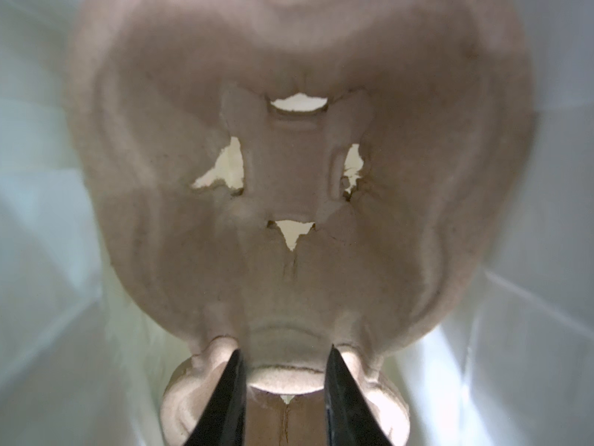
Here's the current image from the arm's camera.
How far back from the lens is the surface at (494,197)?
That's 7.9 centimeters.

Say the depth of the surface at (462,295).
Depth: 8.4 centimeters.

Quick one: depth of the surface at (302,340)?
Roughly 8.9 centimeters from the viewpoint.

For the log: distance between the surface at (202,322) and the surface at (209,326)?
Straight line: 0.3 centimeters.

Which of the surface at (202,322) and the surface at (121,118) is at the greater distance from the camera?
The surface at (202,322) is further.

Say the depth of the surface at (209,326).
That's 9.2 centimeters.

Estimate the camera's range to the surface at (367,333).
Its depth is about 9.0 centimeters.

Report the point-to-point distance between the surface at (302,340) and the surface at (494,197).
Roughly 7.5 centimeters.

